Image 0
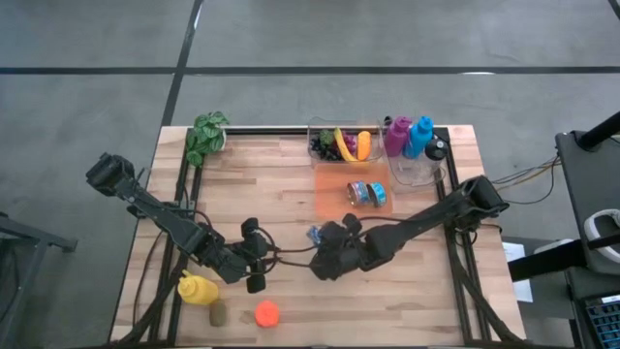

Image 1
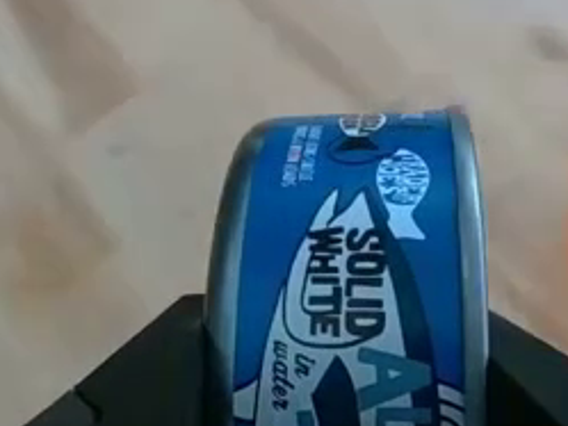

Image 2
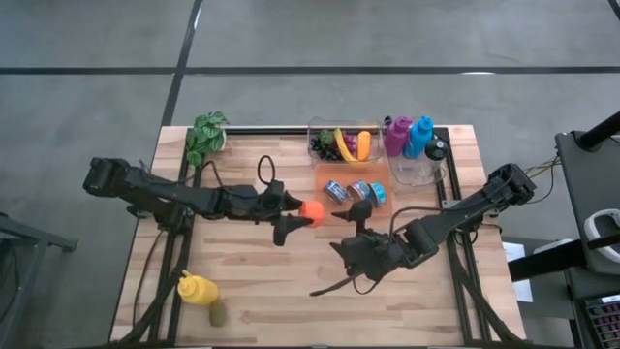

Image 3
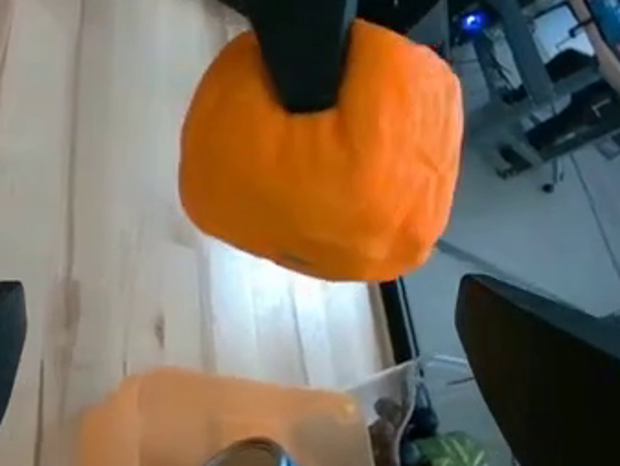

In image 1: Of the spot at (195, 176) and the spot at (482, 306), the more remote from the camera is the spot at (195, 176).
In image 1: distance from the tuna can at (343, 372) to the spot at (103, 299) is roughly 173 mm
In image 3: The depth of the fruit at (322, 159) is 132 mm.
